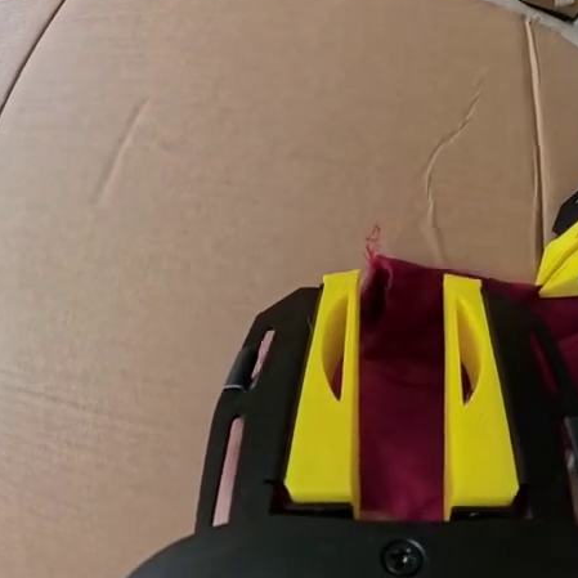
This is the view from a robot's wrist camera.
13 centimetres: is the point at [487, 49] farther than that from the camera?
yep
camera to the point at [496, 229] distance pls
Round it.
about 29 centimetres
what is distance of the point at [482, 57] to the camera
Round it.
about 32 centimetres
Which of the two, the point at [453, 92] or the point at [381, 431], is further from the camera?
the point at [453, 92]
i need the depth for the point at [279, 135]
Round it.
about 31 centimetres
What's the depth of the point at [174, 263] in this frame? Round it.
about 30 centimetres
